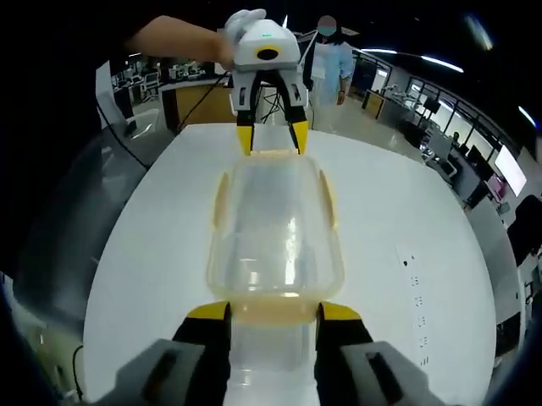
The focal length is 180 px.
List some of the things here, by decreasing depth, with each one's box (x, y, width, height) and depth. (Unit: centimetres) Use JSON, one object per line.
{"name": "wooden desk", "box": [362, 91, 22, 28], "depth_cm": 353.1}
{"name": "wooden desk", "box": [159, 79, 77, 54], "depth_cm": 146.9}

